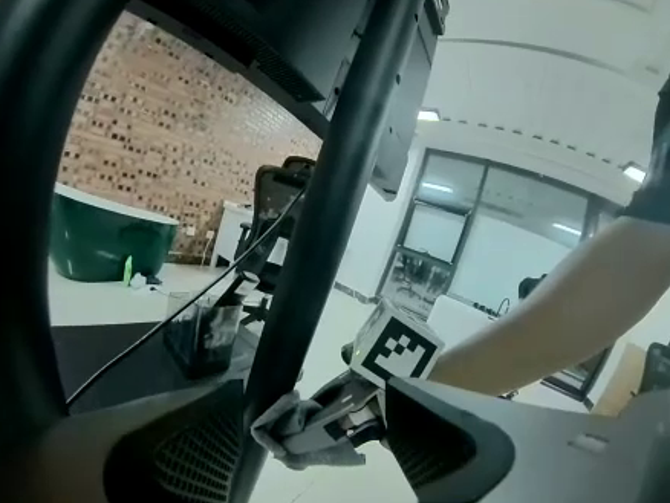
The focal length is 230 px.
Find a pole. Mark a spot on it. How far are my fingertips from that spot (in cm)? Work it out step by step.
Where the fingertips would meet: pixel (330, 376), depth ≈ 11.0 cm
Pole: pixel (340, 188), depth ≈ 18.9 cm
Forward = object depth − fingertip depth = 18.9 − 11.0 = 7.9 cm
Right of the fingertips ≈ 1.4 cm
Down from the fingertips ≈ -12.3 cm
Distance = √(forward² + right² + down²) = √(7.9² + 1.4² + (-12.3)²) = 14.7 cm
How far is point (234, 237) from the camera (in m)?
2.671
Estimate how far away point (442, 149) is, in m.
3.202
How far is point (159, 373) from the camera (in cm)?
25.7
